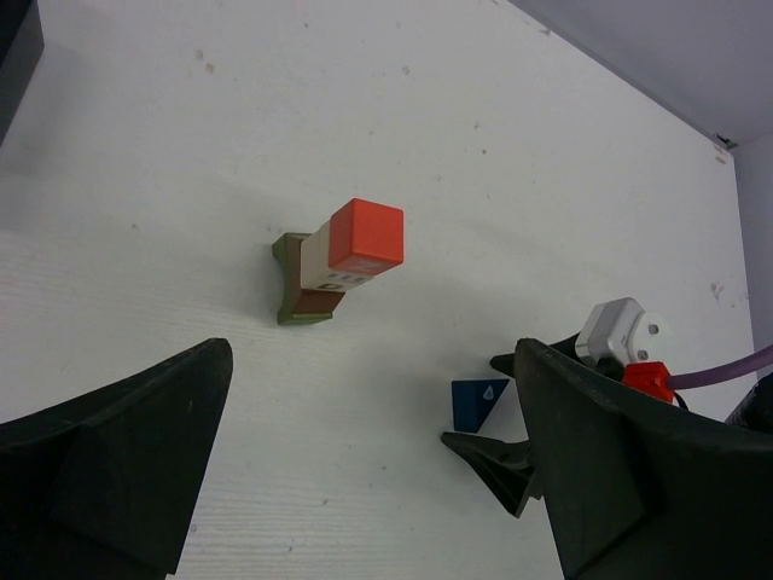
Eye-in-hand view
(1) Taking rightward in the camera view as positive, is the sideways position of the olive-green oblong wooden block seen at (290, 284) minus that of the gripper positive or negative?
Solution: Negative
(2) Which word, left or right, makes 'the olive-green oblong wooden block seen at (290, 284) is not to the ___ of the gripper' true from the camera's view?
Solution: Right
